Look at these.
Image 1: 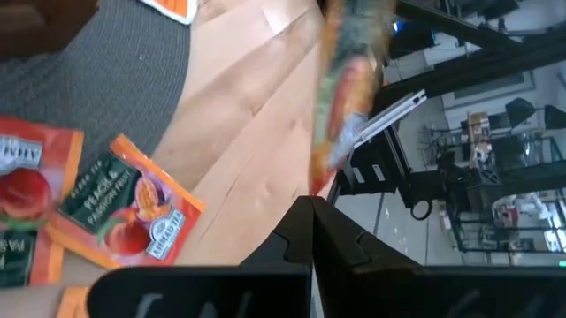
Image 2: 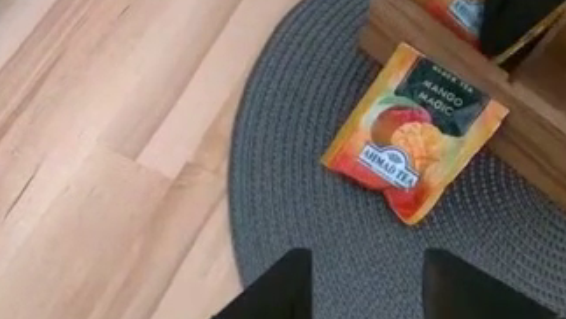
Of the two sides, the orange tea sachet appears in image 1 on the left.
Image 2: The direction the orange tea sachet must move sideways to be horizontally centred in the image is left.
